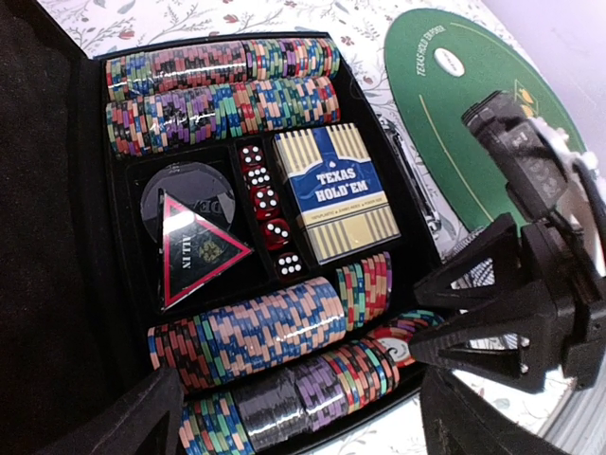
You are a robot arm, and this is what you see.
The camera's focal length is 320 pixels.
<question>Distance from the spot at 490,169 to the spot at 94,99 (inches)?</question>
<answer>14.5 in</answer>
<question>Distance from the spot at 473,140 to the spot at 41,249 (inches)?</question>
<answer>15.2 in</answer>
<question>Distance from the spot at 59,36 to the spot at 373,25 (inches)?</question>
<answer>13.3 in</answer>
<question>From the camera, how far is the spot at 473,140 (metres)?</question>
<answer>0.317 m</answer>
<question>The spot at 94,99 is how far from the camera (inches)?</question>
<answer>6.6 in</answer>
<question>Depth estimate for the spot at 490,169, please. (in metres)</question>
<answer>0.310 m</answer>
